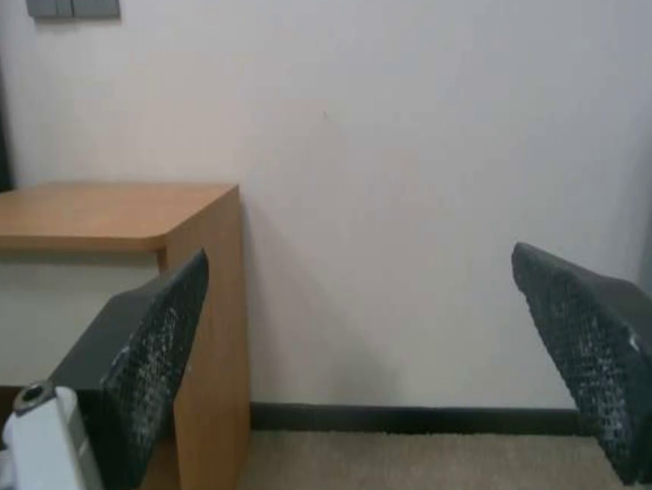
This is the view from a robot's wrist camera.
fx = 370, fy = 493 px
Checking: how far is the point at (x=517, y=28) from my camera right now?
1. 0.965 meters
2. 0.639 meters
2. 0.639 meters
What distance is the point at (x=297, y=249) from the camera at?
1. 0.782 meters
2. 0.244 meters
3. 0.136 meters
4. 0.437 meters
1. 0.782 meters
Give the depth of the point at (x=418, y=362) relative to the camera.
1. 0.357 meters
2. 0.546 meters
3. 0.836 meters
3. 0.836 meters
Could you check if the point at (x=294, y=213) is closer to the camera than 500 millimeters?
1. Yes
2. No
2. No
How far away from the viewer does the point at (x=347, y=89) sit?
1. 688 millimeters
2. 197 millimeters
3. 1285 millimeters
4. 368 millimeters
1. 688 millimeters
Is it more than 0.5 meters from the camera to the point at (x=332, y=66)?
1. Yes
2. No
1. Yes
